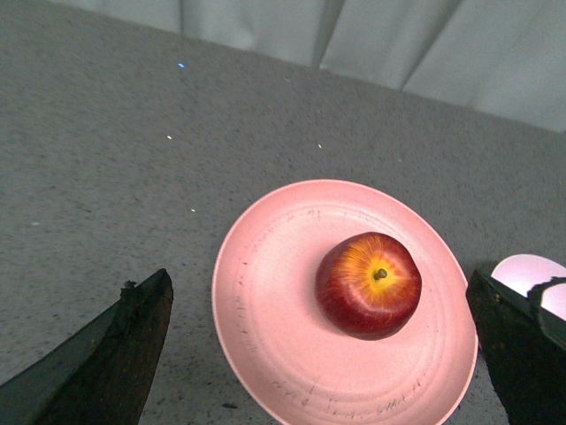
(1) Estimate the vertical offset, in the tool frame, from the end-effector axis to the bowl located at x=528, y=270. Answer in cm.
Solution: In the gripper frame, the vertical correction needed to align with the bowl located at x=528, y=270 is 14.4 cm down.
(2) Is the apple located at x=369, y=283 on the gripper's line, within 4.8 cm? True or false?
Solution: False
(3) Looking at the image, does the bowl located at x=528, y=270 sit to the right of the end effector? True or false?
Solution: True
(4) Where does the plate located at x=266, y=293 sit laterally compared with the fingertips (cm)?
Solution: 2.3 cm to the left, approximately.
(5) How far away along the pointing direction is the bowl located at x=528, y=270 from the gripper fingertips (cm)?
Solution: About 18.5 cm.
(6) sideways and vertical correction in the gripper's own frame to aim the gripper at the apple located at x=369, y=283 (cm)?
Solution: Move the gripper 5.1 cm to the right and 9.7 cm down.
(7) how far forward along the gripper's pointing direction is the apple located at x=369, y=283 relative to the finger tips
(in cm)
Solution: About 11.2 cm.
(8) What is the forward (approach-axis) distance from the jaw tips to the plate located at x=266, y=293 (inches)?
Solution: Around 5.9 in to go.
